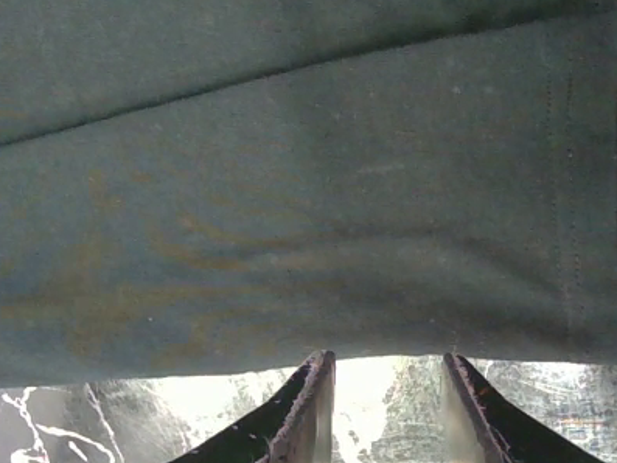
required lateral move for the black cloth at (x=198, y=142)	Left
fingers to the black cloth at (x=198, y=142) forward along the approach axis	3.6in
